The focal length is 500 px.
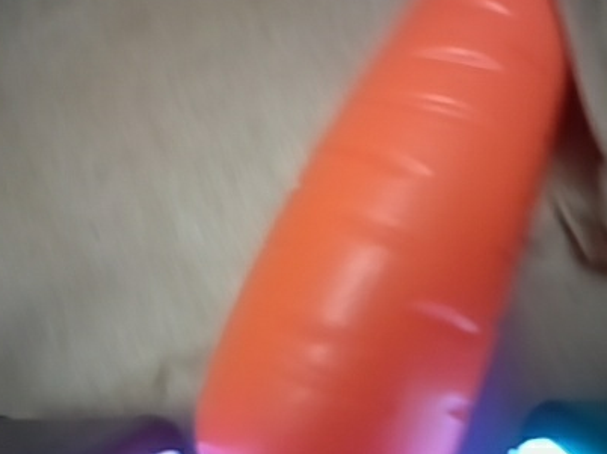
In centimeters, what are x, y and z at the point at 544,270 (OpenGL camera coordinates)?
(3.4, -0.6, -6.8)

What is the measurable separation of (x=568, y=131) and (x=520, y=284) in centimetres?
2.3

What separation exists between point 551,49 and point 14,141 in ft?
0.263

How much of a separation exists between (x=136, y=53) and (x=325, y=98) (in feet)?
0.098

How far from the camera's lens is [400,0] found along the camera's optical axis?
0.077 meters

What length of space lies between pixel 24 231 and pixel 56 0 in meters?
0.037

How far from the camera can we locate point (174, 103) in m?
0.078

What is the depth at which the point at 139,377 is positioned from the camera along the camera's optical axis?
71 mm

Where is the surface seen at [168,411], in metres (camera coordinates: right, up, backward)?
(-0.019, -0.026, -0.070)

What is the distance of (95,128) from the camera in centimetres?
7.8

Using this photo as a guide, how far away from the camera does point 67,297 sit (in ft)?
0.243

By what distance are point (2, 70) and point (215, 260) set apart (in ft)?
0.151

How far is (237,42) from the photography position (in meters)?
0.078

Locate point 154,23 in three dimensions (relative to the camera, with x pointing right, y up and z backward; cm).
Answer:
(-2.3, 3.1, -7.9)

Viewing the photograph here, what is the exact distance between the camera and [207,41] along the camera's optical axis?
0.258 ft

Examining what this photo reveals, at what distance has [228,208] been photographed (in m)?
0.075

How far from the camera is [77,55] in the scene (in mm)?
80

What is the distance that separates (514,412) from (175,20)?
77 millimetres
